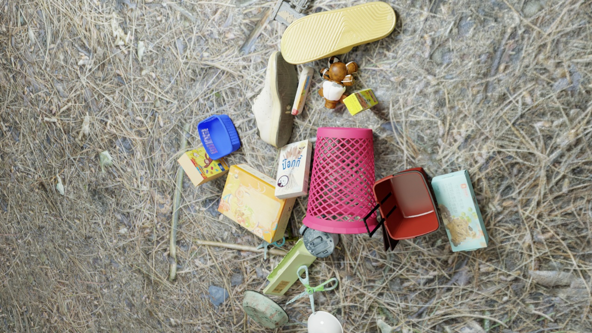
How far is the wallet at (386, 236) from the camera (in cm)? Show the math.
Edge pixels: (388, 212), (392, 250)
Real size across the view ≈ 9.1 cm
Apparent size = sqrt((392 - 388)^2 + (250 - 212)^2) = 38 px
Focal length ≈ 420 px
Distance from the camera = focal length * real size / apparent size = 420 * 9.1 / 38 = 100.6 cm
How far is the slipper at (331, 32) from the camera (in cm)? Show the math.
Edge pixels: (280, 45), (396, 17)
Real size across the view ≈ 27.1 cm
Apparent size = sqrt((396 - 280)^2 + (45 - 17)^2) = 119 px
Distance from the camera = focal length * real size / apparent size = 420 * 27.1 / 119 = 95.6 cm
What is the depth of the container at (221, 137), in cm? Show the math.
Edge pixels: (209, 116), (228, 154)
Real size across the view ≈ 11.9 cm
Apparent size = sqrt((228 - 209)^2 + (154 - 116)^2) = 42 px
Distance from the camera = focal length * real size / apparent size = 420 * 11.9 / 42 = 119.0 cm
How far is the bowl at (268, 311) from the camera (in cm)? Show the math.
Edge pixels: (243, 292), (288, 322)
Real size across the view ≈ 15.6 cm
Apparent size = sqrt((288 - 243)^2 + (322 - 292)^2) = 54 px
Distance from the camera = focal length * real size / apparent size = 420 * 15.6 / 54 = 121.3 cm
